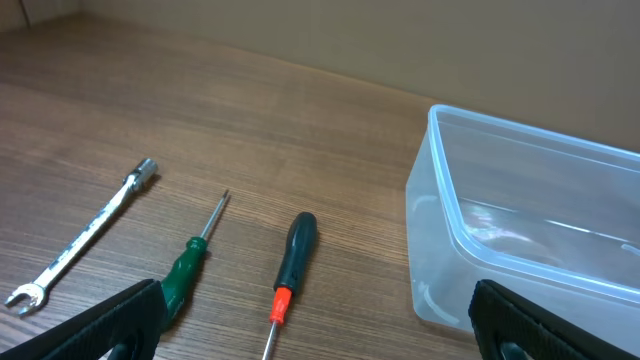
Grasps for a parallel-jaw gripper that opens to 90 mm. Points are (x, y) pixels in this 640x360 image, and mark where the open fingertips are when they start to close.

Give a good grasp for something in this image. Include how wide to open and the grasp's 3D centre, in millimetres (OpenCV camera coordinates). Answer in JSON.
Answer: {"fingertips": [[103, 195], [136, 205]], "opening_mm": 31, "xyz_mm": [-170, 17, 273]}

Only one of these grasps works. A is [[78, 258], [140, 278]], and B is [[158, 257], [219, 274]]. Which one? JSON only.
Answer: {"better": "B", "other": "misses"}

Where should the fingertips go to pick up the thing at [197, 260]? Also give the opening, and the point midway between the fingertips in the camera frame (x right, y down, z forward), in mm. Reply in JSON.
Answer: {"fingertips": [[157, 270], [210, 280]], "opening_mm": 38, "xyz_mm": [-99, 68, 233]}

